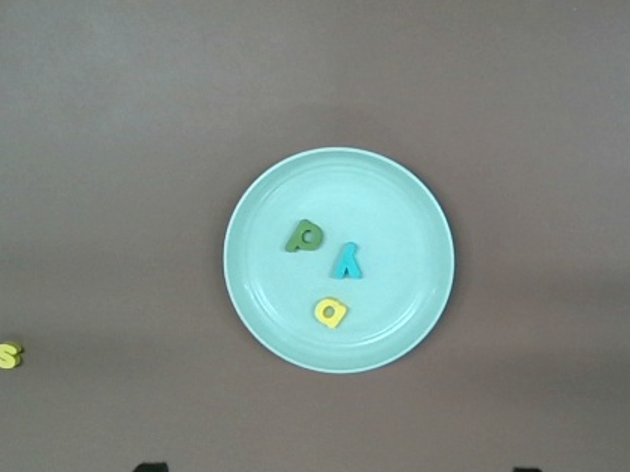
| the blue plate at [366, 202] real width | 0.197 m. |
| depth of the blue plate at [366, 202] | 0.508 m. |
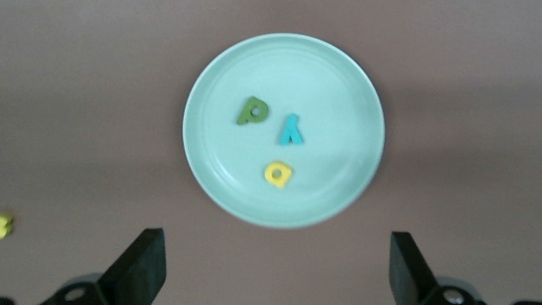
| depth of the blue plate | 0.387 m. |
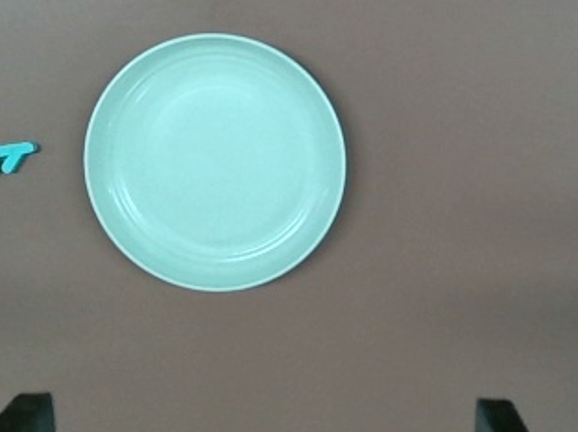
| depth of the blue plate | 0.559 m. |
